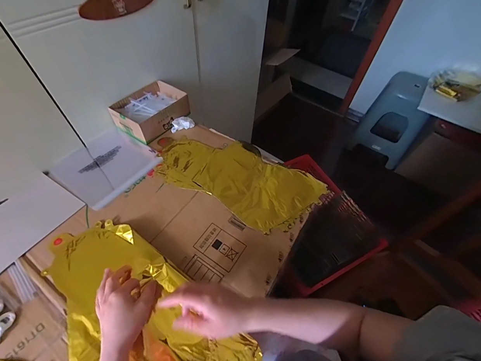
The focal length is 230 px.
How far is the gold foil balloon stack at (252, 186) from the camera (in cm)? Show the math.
Endpoints: (165, 147), (307, 211)
Real size ≈ 38.7 cm
Size in pixels = √((307 − 165)² + (211 − 147)²) = 156 px
Depth = focal length × real size ÷ size in pixels = 230 × 38.7 ÷ 156 = 57.1 cm
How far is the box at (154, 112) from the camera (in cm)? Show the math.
Endpoints: (121, 130), (185, 92)
Real size ≈ 21.5 cm
Size in pixels = √((185 − 121)² + (130 − 92)²) = 74 px
Depth = focal length × real size ÷ size in pixels = 230 × 21.5 ÷ 74 = 66.8 cm
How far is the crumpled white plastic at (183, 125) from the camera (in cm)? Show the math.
Endpoints: (170, 130), (195, 123)
Real size ≈ 7.3 cm
Size in pixels = √((195 − 170)² + (130 − 123)²) = 26 px
Depth = focal length × real size ÷ size in pixels = 230 × 7.3 ÷ 26 = 64.6 cm
